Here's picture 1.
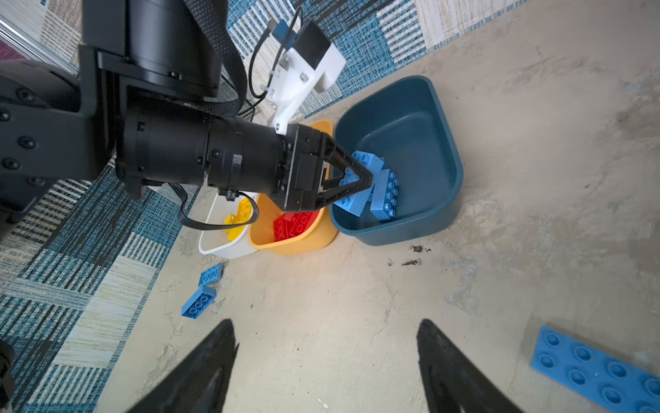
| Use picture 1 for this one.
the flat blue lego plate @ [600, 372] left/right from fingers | 19 centimeters to the right |
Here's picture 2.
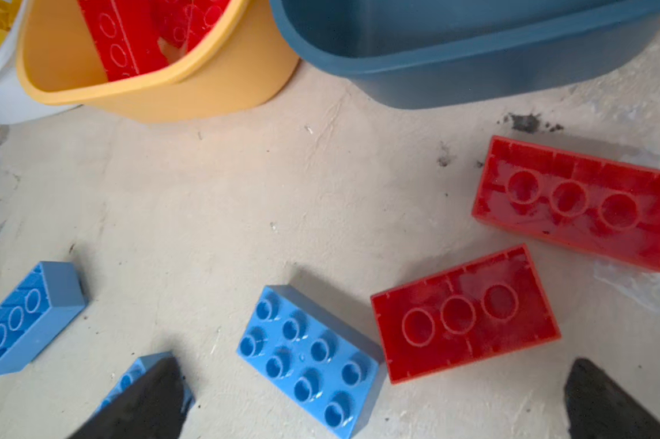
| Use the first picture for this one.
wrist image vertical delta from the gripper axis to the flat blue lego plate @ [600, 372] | 8 centimeters down |
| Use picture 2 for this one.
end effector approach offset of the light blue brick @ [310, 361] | 5 centimeters |
